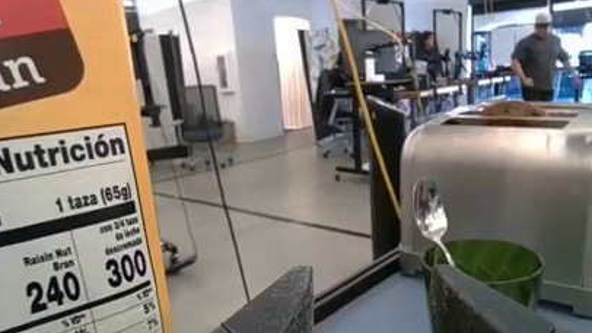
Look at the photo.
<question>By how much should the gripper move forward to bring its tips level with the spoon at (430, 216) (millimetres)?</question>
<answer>273 millimetres</answer>
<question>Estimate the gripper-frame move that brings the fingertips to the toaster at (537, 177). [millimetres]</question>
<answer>Right by 186 millimetres / down by 79 millimetres / forward by 357 millimetres</answer>
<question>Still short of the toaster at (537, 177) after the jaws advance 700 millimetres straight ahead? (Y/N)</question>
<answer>N</answer>
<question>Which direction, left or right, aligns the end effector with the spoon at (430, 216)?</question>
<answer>Right</answer>
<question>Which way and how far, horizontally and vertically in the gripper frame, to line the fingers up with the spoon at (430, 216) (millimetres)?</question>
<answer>Right by 66 millimetres / down by 89 millimetres</answer>
